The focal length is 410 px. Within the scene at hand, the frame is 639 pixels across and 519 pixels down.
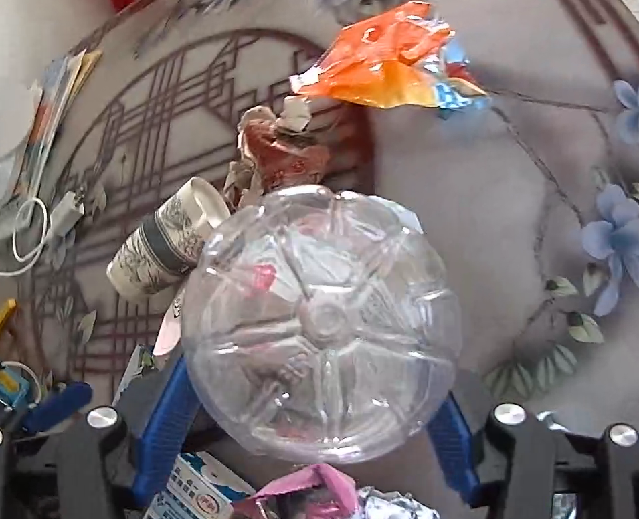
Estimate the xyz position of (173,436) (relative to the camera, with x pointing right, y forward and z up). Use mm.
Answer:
(-33, 84, -41)

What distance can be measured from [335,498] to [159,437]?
113mm

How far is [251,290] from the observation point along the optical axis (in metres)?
0.092

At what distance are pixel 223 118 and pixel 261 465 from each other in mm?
285

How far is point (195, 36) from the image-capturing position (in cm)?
42.0

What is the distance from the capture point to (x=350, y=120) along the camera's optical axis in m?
0.287

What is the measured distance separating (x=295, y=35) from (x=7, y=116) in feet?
1.468

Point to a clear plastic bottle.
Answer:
(320, 320)

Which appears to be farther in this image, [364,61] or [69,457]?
[364,61]

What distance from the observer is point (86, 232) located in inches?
15.46

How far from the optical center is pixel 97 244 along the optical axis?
37.5 cm

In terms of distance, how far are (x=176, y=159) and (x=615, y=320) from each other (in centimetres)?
36.5

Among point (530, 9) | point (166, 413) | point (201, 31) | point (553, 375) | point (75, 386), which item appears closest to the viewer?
point (166, 413)

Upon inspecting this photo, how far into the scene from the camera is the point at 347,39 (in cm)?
26.3

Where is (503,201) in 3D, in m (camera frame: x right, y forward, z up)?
(0.109, 0.225, 0.033)

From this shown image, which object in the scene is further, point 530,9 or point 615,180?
point 530,9

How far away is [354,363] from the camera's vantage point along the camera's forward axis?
3.39 inches

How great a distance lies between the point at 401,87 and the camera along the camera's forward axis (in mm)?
238
